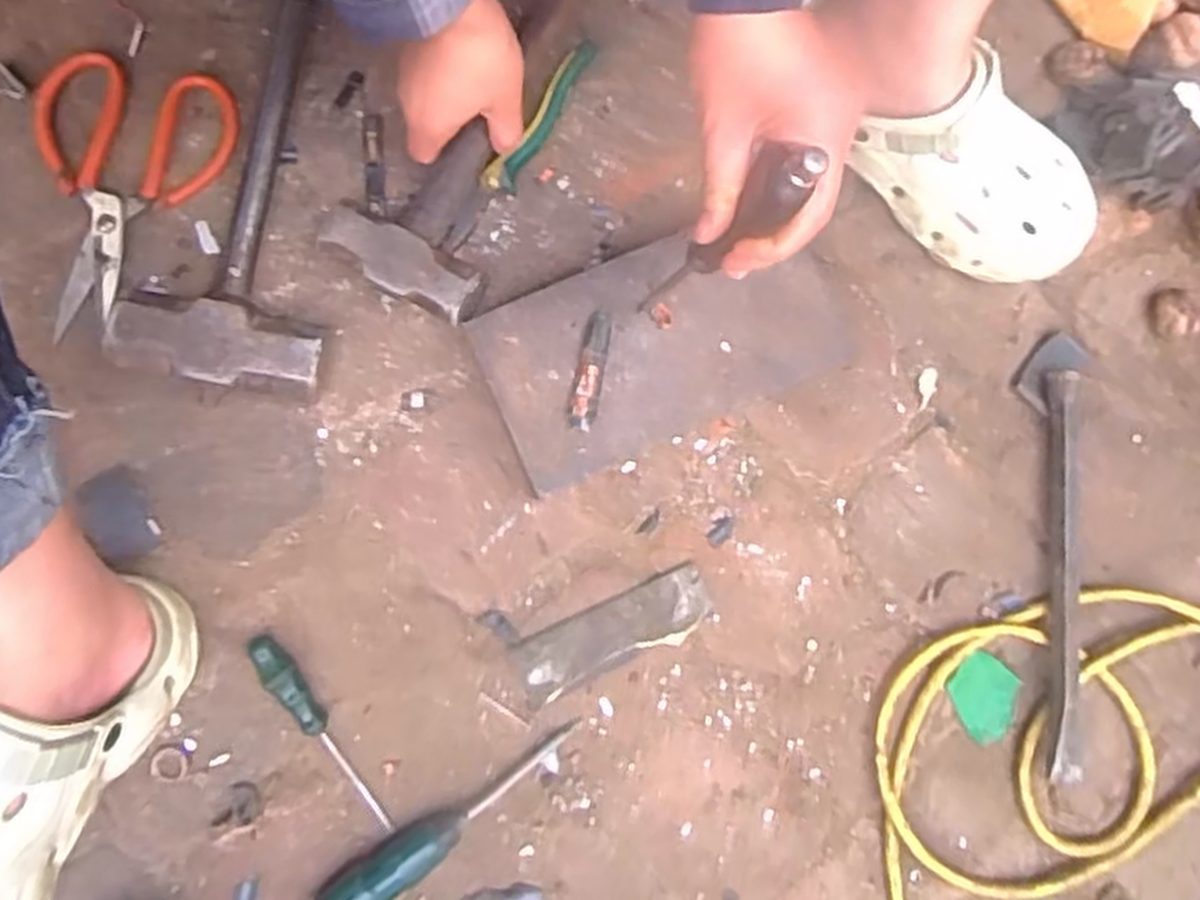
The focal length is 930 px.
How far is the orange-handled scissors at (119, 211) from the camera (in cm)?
59.5
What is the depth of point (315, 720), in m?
0.55
